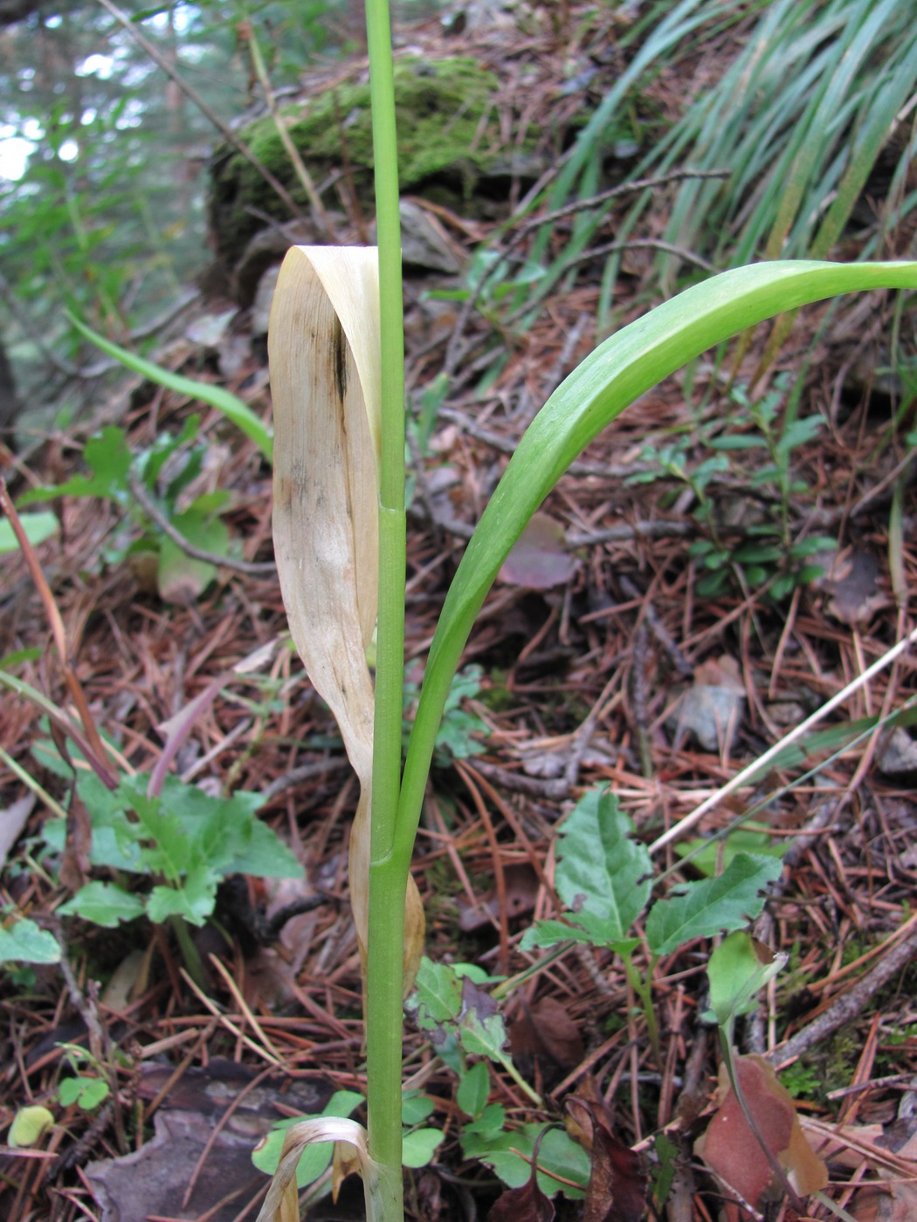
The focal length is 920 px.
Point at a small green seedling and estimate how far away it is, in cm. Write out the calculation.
Location: (625, 895)
Opposite edges: (554, 877), (754, 916)
Size in the image = sqrt((754 - 554)^2 + (916 - 877)^2) = 204 px
Actual size ≈ 4.7 cm
Depth = focal length * actual size / size in the image = 920 * 4.7 / 204 = 21.2 cm
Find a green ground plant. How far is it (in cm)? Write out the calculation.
Location: (761, 500)
Opposite edges: (731, 385), (773, 600)
Size in the image = sqrt((773 - 731)^2 + (600 - 385)^2) = 219 px
Actual size ≈ 7.4 cm
Depth = focal length * actual size / size in the image = 920 * 7.4 / 219 = 31.1 cm
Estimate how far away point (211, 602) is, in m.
0.373
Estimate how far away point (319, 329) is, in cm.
20.2
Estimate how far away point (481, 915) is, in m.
0.258
